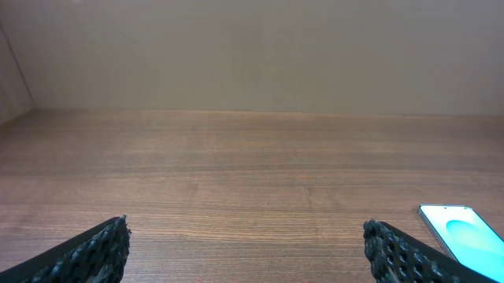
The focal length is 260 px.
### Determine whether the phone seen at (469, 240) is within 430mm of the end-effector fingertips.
Yes

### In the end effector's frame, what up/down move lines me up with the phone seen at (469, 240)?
162mm down

